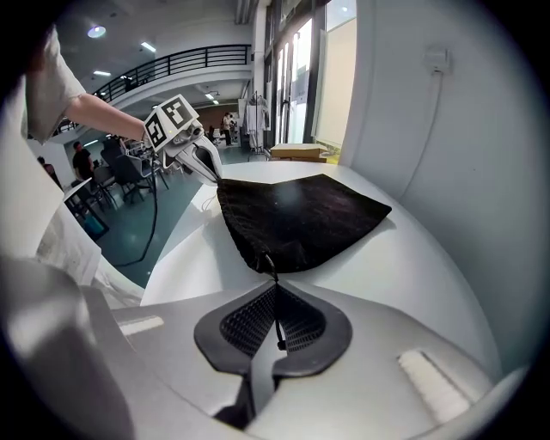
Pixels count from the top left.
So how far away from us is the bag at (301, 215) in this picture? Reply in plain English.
The bag at (301, 215) is at a depth of 24.8 cm.
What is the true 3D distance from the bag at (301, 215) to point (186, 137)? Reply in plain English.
The distance from the bag at (301, 215) to point (186, 137) is 27.7 cm.
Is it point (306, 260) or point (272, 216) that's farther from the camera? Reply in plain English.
For point (306, 260) versus point (272, 216), the deeper object is point (272, 216).
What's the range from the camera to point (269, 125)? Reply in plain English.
From the viewpoint of this photo, point (269, 125) is 290.5 cm away.
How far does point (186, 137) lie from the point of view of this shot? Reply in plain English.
The estimated depth of point (186, 137) from the camera is 20.4 cm.
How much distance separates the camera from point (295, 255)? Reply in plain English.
The distance between the lens and point (295, 255) is 16.9 cm.
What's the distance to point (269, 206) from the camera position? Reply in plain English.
Point (269, 206) appears at a camera distance of 26.3 cm.
